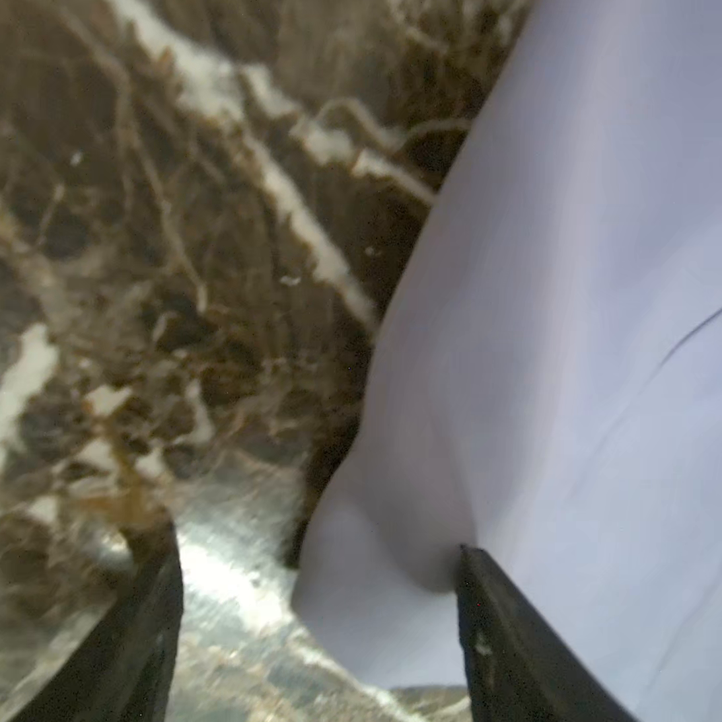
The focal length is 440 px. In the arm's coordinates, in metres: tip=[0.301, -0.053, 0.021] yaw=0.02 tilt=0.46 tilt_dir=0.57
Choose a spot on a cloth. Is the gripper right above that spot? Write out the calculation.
Cloth: at (660, 406)
Spot straight below the gripper: (302, 546)
Gap right in the image ≈ 0.097 m
Gap up in the image ≈ 0.022 m
Image right, in the arm's axes = (cos(yaw), sin(yaw)) = (cos(0.02), sin(0.02)) = (1.000, 0.020)
Image up, in the arm's axes = (-sin(yaw), cos(yaw)) = (-0.020, 1.000)
Move = gap right × image right + gap up × image up = 0.097 × (1.000, 0.020) + 0.022 × (-0.020, 1.000) = (0.097, 0.024) m
Goal = tip + move = (0.301, -0.053) + (0.097, 0.024) = (0.398, -0.029) m
Distance to move = √(0.097² + 0.024²) = 0.100 m
Lined up (within 0.02 m)? 0.100 ≥ 0.02, so no
